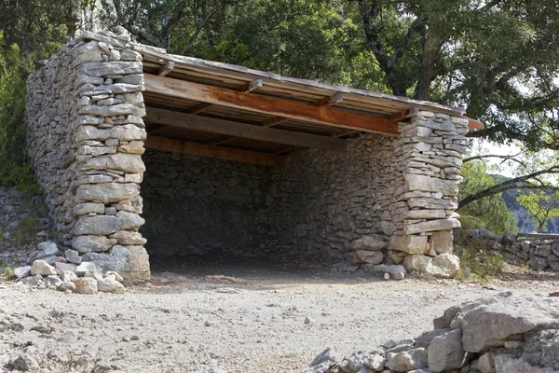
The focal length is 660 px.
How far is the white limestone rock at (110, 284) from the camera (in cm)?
701.6
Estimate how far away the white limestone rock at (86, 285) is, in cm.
679.7
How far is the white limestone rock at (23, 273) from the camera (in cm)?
713.7
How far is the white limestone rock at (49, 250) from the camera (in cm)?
768.8
